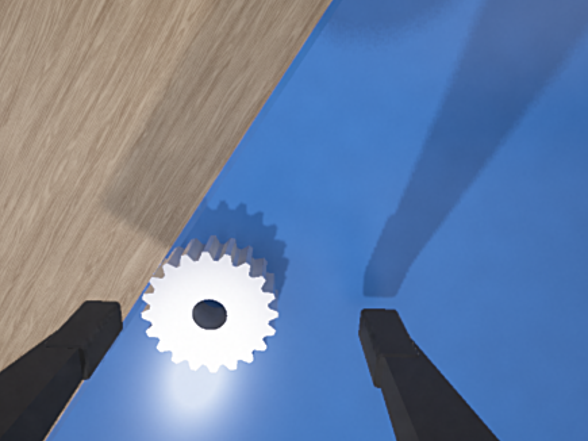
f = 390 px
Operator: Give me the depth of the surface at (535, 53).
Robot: Looks like 9.7 cm.
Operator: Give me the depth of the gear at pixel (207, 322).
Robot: Looks like 10.7 cm.
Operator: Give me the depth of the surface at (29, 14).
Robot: Looks like 82.0 cm.
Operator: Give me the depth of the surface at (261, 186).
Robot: Looks like 10.4 cm.
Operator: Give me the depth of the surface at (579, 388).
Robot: Looks like 12.9 cm.
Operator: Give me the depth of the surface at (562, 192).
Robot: Looks like 10.8 cm.
